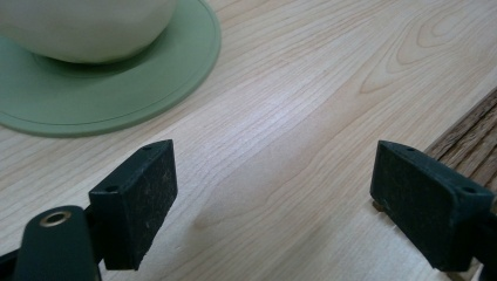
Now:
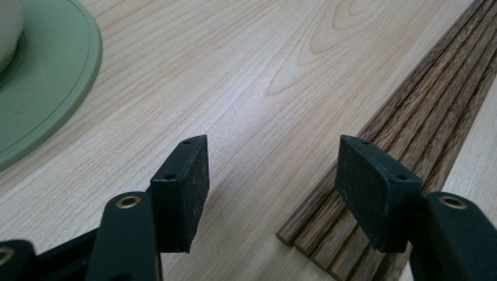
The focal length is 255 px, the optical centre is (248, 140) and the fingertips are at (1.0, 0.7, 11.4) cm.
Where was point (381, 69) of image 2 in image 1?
[463, 85]
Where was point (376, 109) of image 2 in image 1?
[459, 117]
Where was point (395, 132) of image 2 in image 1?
[479, 137]
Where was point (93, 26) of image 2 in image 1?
[215, 18]
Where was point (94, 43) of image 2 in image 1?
[217, 33]
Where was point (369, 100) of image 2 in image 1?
[452, 109]
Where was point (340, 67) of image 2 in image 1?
[425, 78]
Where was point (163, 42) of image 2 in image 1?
[270, 38]
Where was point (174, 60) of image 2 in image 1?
[280, 53]
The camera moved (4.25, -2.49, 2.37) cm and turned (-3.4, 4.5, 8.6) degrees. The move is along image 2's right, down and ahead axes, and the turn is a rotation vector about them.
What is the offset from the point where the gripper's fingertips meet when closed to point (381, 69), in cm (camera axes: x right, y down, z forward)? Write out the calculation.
Same point in image 1: (463, 85)
Lens distortion: small
Without the rotation = (463, 85) rotated by (3.4, -4.5, -8.6) degrees = (423, 44)
Shift in x = 423 - 381 = 42 px
Pixels from centre = 423 - 248 = 175 px
Depth = (focal length · move right - pixels from centre · move ahead) / shift = (255 · 4.25 - 175 · 2.37) / 42 = (1083.75 - 414.75) / 42 = 669 / 42 = 15.9 cm
Right of the camera = (x - centre x) · depth / focal length = (381 - 248) · 15.9 / 255 = 8.3 cm
Down from the camera = (y - centre y) · depth / focal length = (69 - 140) · 15.9 / 255 = -4.4 cm
Offset = (right, down, depth) - fingertips = (8.3, -4.4, 15.9) - (1.0, 0.7, 11.4) = (7.3, -5.1, 4.5) cm
Between the fingers? no
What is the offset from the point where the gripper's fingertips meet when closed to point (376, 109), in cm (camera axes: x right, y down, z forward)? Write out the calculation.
Same point in image 1: (459, 117)
Lens distortion: small
Without the rotation = (459, 117) rotated by (3.4, -4.5, -8.6) degrees = (423, 75)
Shift in x = 423 - 376 = 47 px
Pixels from centre = 423 - 248 = 175 px
Depth = (focal length · move right - pixels from centre · move ahead) / shift = (255 · 4.25 - 175 · 2.37) / 47 = (1083.75 - 414.75) / 47 = 669 / 47 = 14.2 cm
Right of the camera = (x - centre x) · depth / focal length = (376 - 248) · 14.2 / 255 = 7.1 cm
Down from the camera = (y - centre y) · depth / focal length = (109 - 140) · 14.2 / 255 = -1.7 cm
Offset = (right, down, depth) - fingertips = (7.1, -1.7, 14.2) - (1.0, 0.7, 11.4) = (6.1, -2.4, 2.8) cm
Between the fingers? no
